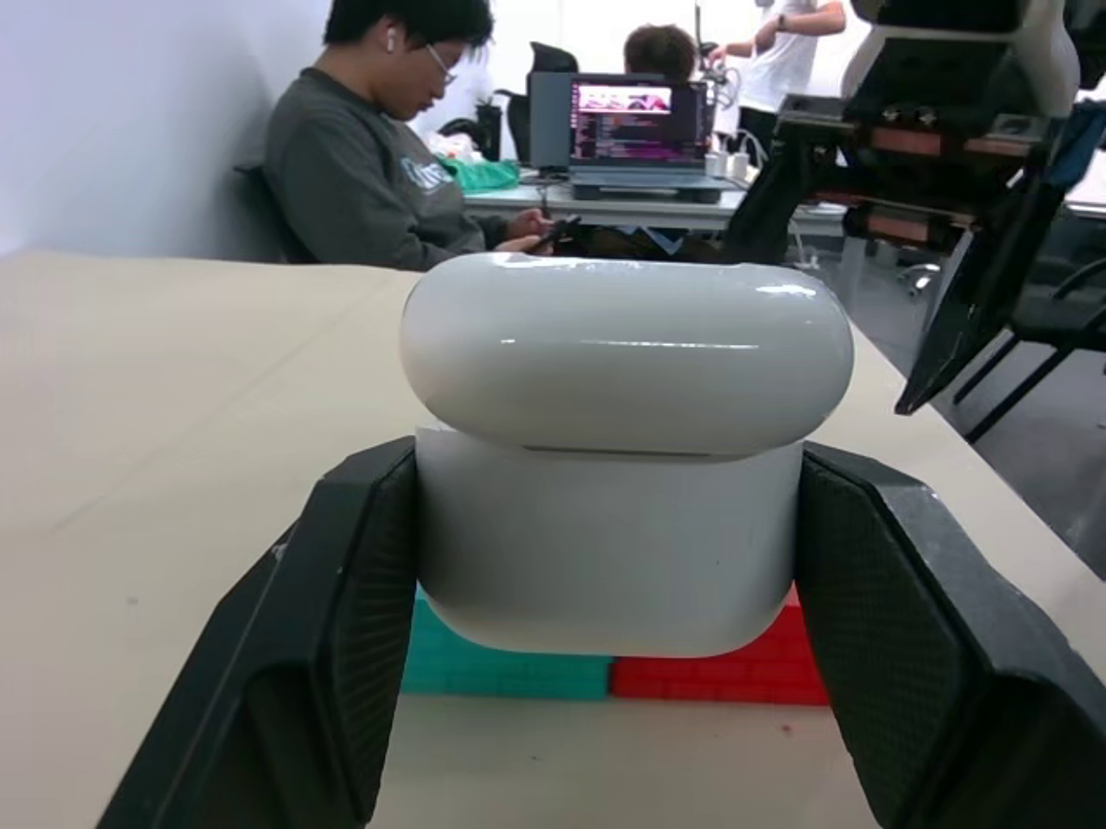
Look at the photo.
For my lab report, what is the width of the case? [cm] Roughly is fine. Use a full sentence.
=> The width of the case is 5 centimetres.
